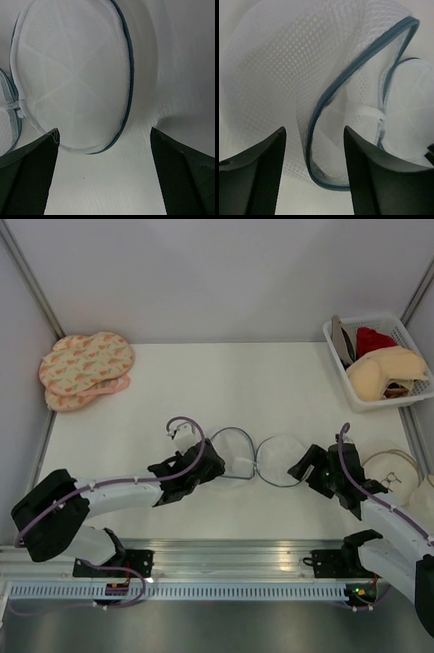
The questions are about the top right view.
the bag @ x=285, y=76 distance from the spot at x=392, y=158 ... 13.2 centimeters
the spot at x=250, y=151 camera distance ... 9.1 centimeters
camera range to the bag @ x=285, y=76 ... 17.9 centimeters
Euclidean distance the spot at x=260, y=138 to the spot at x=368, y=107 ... 13.9 centimeters
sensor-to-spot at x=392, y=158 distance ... 8.4 centimeters
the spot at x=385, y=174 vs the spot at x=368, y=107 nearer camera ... the spot at x=385, y=174
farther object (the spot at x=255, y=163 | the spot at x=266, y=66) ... the spot at x=266, y=66
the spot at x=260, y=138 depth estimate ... 17.5 centimeters
